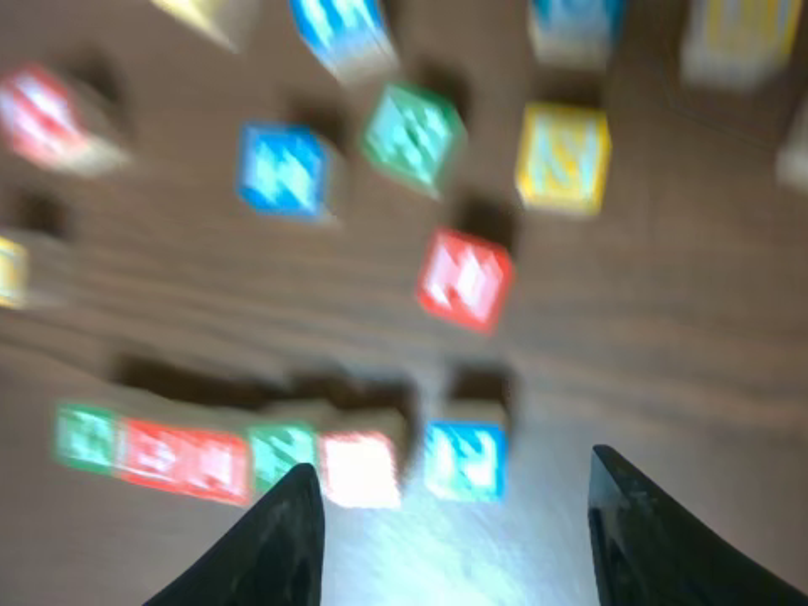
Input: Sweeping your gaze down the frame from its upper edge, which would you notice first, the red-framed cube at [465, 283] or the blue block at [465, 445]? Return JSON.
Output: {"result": "the red-framed cube"}
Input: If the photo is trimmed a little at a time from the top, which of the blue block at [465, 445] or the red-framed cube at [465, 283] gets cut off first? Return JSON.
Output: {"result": "the red-framed cube"}
